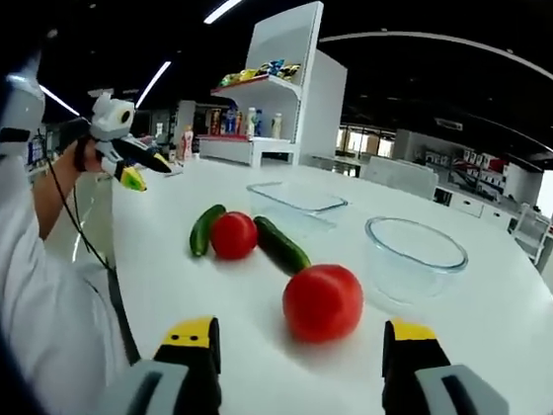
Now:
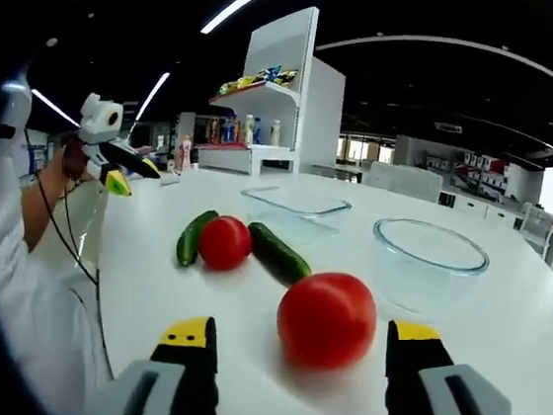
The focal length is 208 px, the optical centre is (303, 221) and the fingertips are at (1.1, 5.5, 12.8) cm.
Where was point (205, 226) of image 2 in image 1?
[215, 221]
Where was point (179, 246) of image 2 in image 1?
[192, 239]
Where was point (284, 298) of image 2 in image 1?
[288, 286]
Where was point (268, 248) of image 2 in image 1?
[272, 241]
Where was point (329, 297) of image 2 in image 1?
[326, 286]
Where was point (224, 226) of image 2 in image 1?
[233, 222]
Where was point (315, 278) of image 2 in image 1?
[314, 269]
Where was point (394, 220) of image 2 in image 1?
[386, 219]
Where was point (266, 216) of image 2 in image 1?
[269, 211]
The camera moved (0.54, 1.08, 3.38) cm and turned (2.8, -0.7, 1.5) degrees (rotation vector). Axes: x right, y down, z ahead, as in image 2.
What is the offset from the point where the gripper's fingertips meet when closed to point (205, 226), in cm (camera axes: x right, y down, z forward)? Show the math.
Same point in image 1: (215, 221)
Lens distortion: too large to triangulate
Depth by eye ≈ 24.2 cm
Right of the camera ≈ -12.4 cm
Down from the camera ≈ 0.7 cm
From the fingertips = (right, down, depth) − fingertips = (-12.4, 0.7, 24.2) − (1.1, 5.5, 12.8) = (-13.5, -4.8, 11.4) cm
Between the fingers? no
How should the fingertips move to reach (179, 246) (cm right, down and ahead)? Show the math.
Same point in image 1: (192, 239)
Lens distortion: too large to triangulate
Depth by eye ≈ 23.6 cm
Right of the camera ≈ -16.3 cm
Down from the camera ≈ 3.3 cm
From the fingertips = (right, down, depth) − fingertips = (-16.3, 3.3, 23.6) − (1.1, 5.5, 12.8) = (-17.4, -2.2, 10.8) cm
Between the fingers? no
